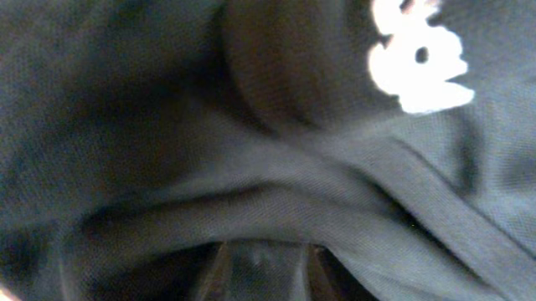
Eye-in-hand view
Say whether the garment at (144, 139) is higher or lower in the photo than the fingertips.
Higher.

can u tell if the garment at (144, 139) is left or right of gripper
Left.

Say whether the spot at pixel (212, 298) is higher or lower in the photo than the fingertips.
Lower.

